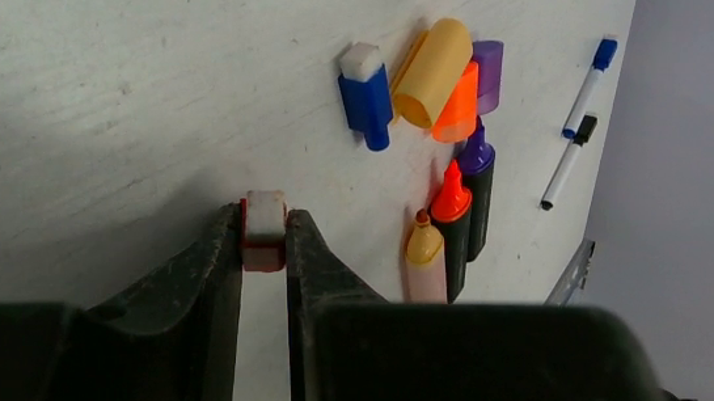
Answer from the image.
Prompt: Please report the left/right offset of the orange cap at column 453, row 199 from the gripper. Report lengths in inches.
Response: right by 3.5 in

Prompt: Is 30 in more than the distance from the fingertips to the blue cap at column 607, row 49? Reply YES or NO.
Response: YES

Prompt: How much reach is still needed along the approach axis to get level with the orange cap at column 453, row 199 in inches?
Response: 2.5 in

